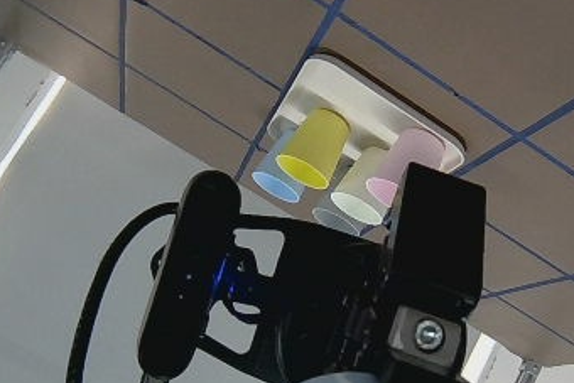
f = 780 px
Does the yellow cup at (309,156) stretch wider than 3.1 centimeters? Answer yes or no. Yes
